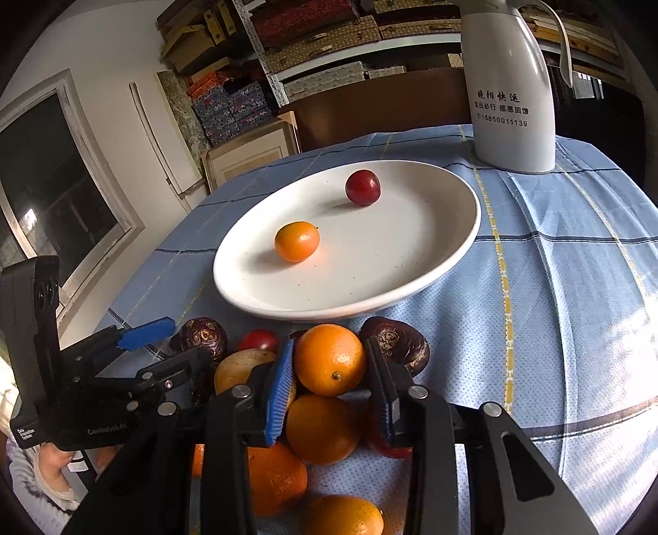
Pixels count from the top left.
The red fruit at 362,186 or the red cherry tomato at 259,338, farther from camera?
red fruit

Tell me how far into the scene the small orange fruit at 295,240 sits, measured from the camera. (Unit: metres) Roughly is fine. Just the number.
0.22

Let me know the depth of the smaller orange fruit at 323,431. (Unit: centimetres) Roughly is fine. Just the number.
10

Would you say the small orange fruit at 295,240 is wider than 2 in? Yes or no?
No

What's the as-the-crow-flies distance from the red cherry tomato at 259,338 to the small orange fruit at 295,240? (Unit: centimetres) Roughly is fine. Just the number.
10

